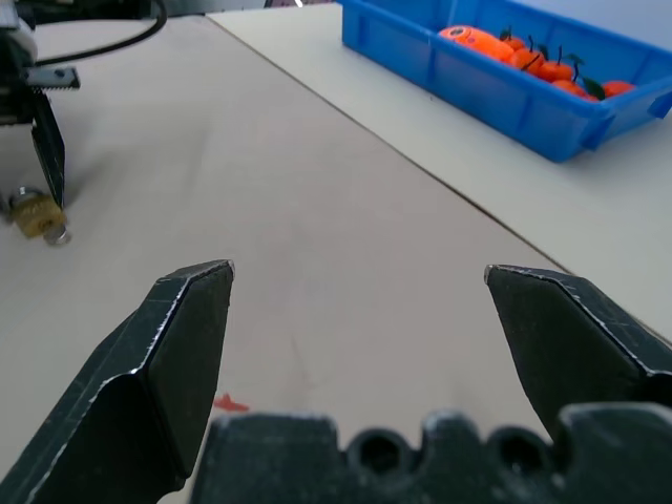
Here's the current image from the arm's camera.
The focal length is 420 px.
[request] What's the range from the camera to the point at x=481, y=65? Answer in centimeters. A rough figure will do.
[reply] 39cm
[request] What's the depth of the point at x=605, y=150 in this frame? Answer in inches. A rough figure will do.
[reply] 16in
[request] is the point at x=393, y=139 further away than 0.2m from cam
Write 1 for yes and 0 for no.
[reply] 1
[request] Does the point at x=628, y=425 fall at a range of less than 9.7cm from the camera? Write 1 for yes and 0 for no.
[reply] 1
